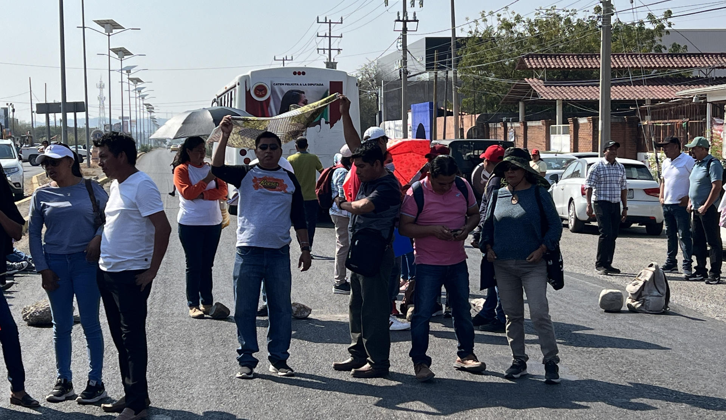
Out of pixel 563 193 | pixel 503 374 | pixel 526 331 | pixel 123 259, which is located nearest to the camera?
pixel 123 259

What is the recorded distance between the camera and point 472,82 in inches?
2244

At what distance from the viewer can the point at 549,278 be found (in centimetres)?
611

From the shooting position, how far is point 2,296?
5.38 metres

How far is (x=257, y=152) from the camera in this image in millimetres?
6375

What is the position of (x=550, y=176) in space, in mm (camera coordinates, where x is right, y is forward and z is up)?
(4166, 17875, 734)

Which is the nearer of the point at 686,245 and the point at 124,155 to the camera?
the point at 124,155

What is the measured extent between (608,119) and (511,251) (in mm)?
16911

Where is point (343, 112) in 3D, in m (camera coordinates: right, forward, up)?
(-0.16, 6.66, 0.81)

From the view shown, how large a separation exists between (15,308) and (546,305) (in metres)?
5.86

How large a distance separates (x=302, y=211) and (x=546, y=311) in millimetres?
2082

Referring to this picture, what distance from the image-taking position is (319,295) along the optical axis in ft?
31.6

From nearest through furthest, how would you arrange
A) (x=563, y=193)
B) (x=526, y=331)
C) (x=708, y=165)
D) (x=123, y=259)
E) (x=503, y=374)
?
(x=123, y=259)
(x=503, y=374)
(x=526, y=331)
(x=708, y=165)
(x=563, y=193)

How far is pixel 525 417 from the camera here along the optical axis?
5223mm

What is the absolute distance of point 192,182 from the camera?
26.1ft

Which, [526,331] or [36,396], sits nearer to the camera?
[36,396]

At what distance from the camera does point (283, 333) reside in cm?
637

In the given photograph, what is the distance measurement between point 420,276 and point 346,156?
9.07 feet

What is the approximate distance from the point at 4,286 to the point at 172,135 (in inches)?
119

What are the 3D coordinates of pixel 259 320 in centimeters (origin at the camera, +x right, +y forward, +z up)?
(-107, 828, -114)

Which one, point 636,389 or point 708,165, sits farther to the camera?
point 708,165

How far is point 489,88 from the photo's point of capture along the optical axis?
56.5 m

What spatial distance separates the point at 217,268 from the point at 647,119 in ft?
76.9
